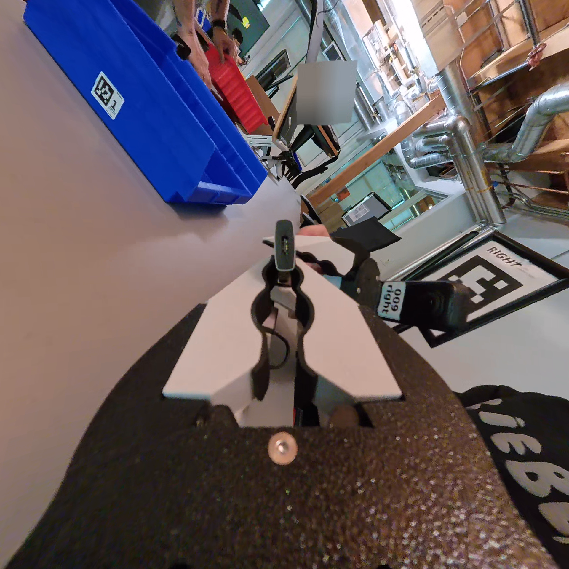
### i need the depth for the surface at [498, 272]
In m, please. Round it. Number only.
0.59

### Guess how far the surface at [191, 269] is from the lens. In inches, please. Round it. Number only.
11

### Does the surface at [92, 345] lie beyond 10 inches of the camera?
Nope

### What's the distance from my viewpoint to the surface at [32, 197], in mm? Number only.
178

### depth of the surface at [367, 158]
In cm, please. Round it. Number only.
362

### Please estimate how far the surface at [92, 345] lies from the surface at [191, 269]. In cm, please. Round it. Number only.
14

